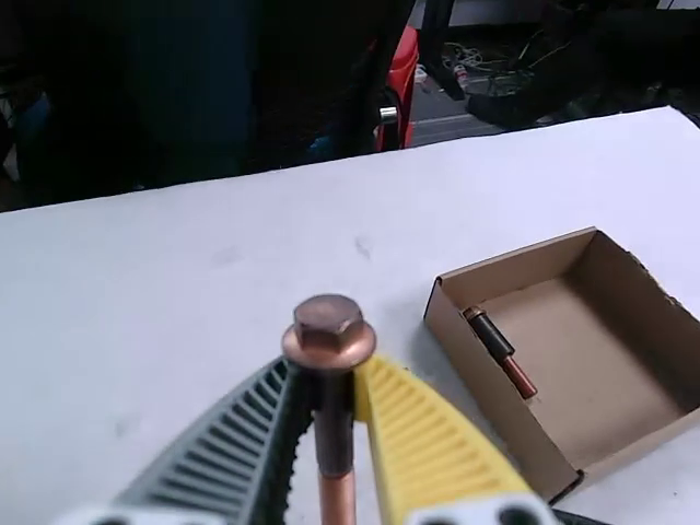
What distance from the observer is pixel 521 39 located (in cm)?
249.9

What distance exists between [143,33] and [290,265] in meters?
0.281

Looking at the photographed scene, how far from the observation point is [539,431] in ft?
0.950

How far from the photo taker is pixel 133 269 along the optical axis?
402 millimetres

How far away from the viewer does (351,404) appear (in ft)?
0.403

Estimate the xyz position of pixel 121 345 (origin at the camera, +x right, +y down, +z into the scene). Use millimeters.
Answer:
(-165, 59, 355)

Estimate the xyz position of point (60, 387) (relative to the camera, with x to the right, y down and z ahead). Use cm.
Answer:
(-19.6, 8.3, 33.2)

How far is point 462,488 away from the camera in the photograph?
8.4 cm

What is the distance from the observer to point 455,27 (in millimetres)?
2349

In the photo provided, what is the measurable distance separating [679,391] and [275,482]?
0.357m

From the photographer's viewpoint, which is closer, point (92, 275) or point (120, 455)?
point (120, 455)

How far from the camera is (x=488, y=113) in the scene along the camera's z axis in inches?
77.32

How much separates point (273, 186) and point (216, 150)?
6.59 inches

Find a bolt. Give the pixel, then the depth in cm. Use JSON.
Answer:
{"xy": [328, 334], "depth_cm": 11.2}

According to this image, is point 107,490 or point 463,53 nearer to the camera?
point 107,490

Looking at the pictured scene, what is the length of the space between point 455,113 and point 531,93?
0.334 meters

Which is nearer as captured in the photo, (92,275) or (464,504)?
(464,504)

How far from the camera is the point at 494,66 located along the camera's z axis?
2.290m
